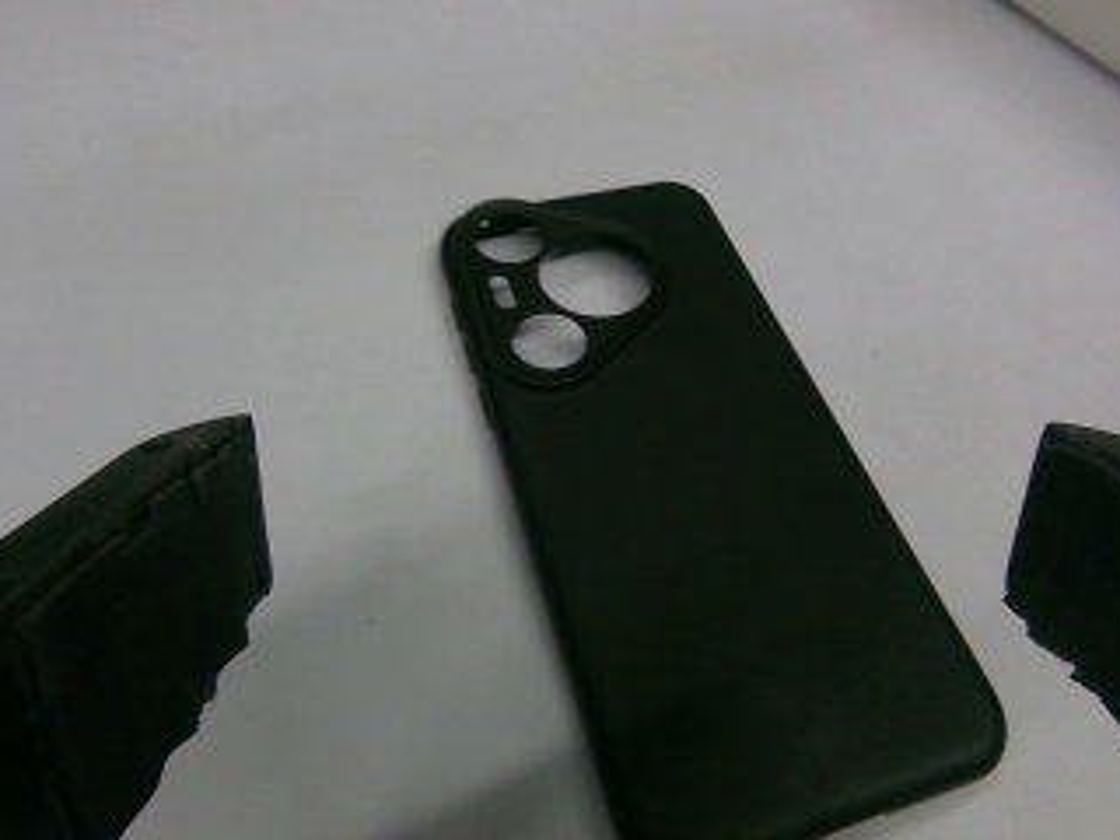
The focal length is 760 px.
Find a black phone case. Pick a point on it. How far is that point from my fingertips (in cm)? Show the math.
Where the fingertips would meet: pixel (631, 471), depth ~ 11.4 cm
Black phone case: pixel (792, 708), depth ~ 14.0 cm
Forward = object depth - fingertip depth = 14.0 - 11.4 = 2.6 cm
Right of the fingertips ~ 3.2 cm
Down from the fingertips ~ 4.6 cm
Straight-line distance = sqrt(forward**2 + right**2 + down**2) = sqrt(2.6**2 + 3.2**2 + 4.6**2) = 6.2 cm
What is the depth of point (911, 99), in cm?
26.3
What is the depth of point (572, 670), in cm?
14.8
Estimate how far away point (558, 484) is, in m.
0.163
